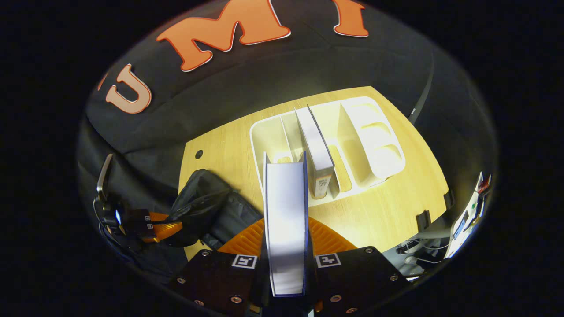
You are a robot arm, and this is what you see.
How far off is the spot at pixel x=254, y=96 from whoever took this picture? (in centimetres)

49.2 centimetres

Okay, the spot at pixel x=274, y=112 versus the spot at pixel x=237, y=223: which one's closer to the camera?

the spot at pixel x=237, y=223

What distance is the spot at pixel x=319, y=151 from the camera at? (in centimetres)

20.4 centimetres

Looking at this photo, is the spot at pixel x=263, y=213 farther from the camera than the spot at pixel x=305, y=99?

nope

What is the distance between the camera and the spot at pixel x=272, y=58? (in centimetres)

32.4 centimetres

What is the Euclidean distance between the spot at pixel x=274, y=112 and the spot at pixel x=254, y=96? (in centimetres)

13.3 centimetres

